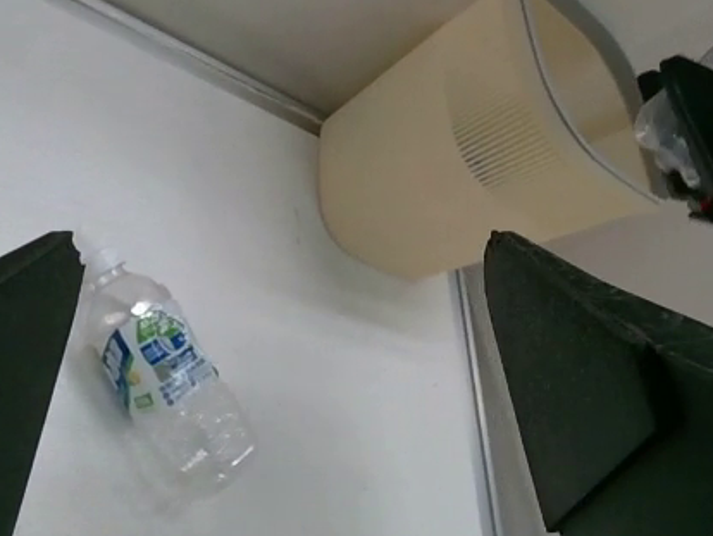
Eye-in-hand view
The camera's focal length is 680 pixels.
the bottle at pixel 185,411 horizontal offset from tool tip (inches): left: 3.2
forward distance from the fingertips along the gripper's pointing direction to the bottle at pixel 185,411 (inches): 3.5
